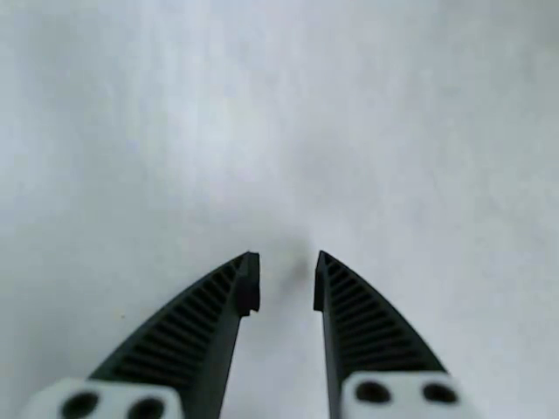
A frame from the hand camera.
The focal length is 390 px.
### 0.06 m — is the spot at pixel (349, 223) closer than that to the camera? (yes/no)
no

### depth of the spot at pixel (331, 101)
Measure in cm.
Roughly 12.9 cm.

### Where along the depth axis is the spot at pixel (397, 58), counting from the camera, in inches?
About 4.9 in.

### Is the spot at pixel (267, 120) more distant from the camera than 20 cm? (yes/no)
no

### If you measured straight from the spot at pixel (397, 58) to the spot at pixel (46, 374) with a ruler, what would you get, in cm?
Best guess: 17.3 cm.

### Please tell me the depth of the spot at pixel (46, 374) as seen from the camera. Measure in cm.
I'd say 15.4 cm.

